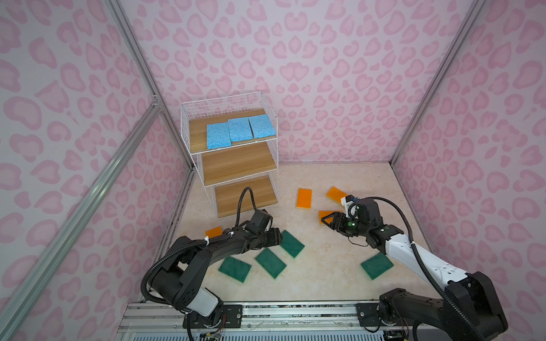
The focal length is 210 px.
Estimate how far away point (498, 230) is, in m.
0.69
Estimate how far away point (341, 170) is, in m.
1.21
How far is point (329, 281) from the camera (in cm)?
82.7
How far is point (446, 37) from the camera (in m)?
0.79
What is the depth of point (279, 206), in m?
1.05
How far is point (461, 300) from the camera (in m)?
0.41
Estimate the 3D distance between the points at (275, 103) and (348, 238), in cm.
67.2
